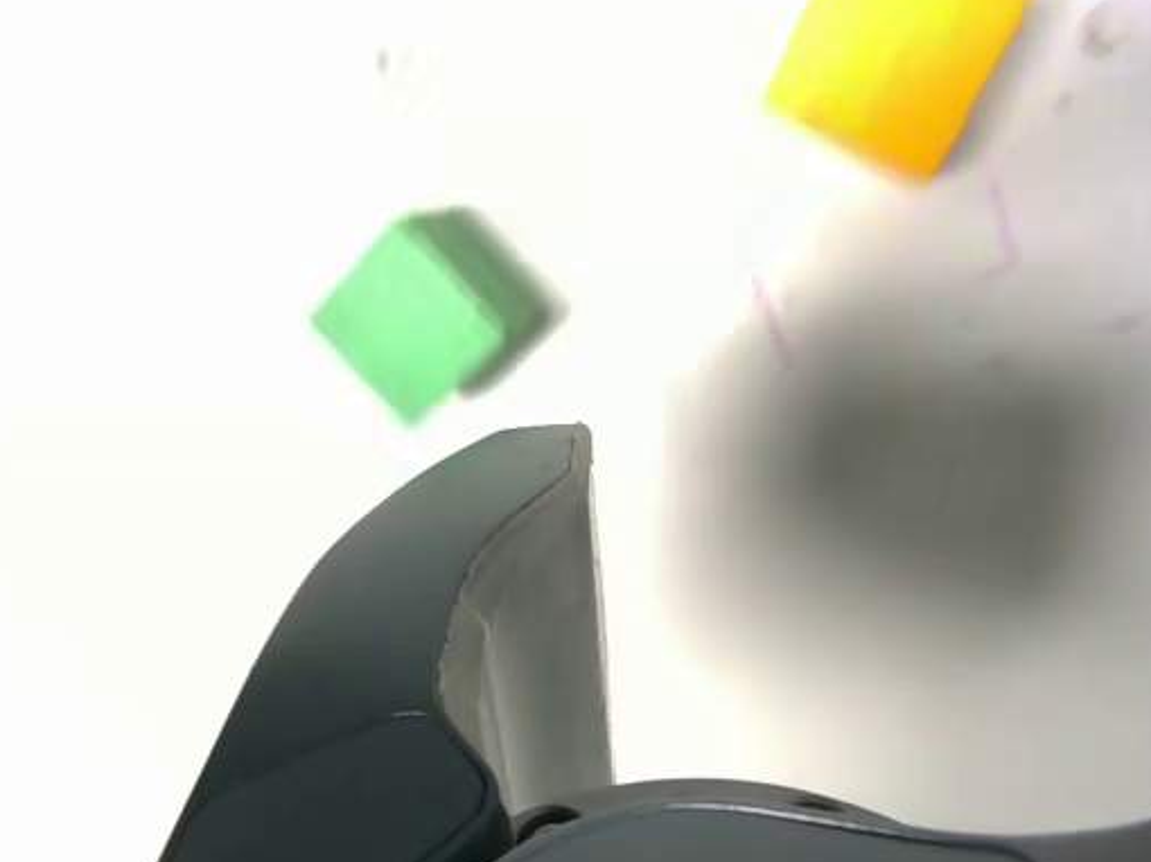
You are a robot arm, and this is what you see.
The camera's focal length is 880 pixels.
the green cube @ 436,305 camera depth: 21.6 centimeters
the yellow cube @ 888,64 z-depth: 17.6 centimeters
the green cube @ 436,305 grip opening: 4.0 centimeters
